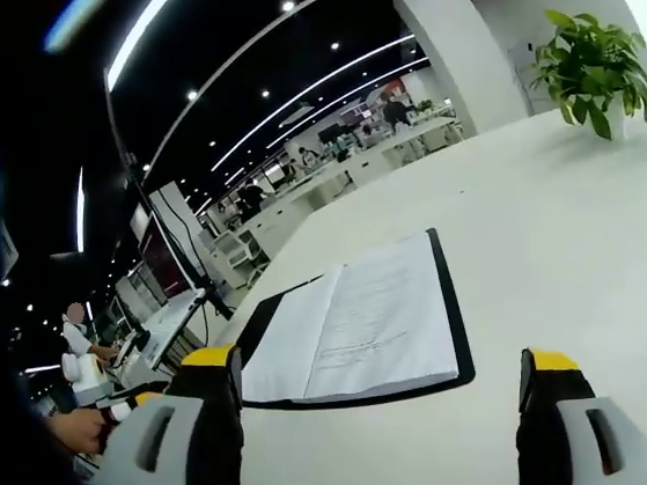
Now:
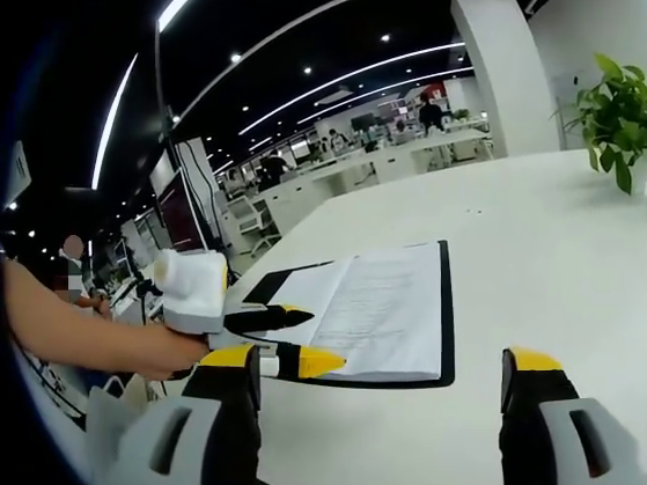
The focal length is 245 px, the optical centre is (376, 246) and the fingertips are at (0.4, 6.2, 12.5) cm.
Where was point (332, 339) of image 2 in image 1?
[335, 357]
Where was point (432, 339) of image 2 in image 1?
[440, 336]
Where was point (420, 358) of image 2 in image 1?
[431, 358]
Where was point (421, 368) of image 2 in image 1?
[435, 369]
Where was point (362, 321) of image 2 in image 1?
[363, 331]
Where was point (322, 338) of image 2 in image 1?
[323, 358]
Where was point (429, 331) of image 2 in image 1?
[436, 327]
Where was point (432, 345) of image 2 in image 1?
[441, 342]
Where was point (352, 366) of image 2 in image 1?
[360, 382]
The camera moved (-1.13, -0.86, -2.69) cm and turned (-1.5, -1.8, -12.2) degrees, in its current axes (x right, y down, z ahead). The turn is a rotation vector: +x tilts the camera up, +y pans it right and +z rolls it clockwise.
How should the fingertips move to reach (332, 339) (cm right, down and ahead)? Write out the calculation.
Match in image 1: (335, 357)
Lens distortion: too large to triangulate
Depth by eye ≈ 32.3 cm
Right of the camera ≈ -6.2 cm
Down from the camera ≈ 13.2 cm
Offset = (right, down, depth) - fingertips = (-6.2, 13.2, 32.3) - (0.4, 6.2, 12.5) = (-6.6, 7.0, 19.8) cm
Between the fingers? no
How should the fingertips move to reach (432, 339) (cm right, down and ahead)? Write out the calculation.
Match in image 1: (440, 336)
Lens distortion: small
Without the rotation = (440, 336) rotated by (1.5, 1.8, 12.2) degrees = (428, 342)
Disparity in x = 428 - 432 = -4 px, too small to triangulate
Depth by eye ≈ 26.8 cm
Right of the camera ≈ 6.5 cm
Down from the camera ≈ 11.0 cm
Offset = (right, down, depth) - fingertips = (6.5, 11.0, 26.8) - (0.4, 6.2, 12.5) = (6.1, 4.8, 14.3) cm
Between the fingers? no
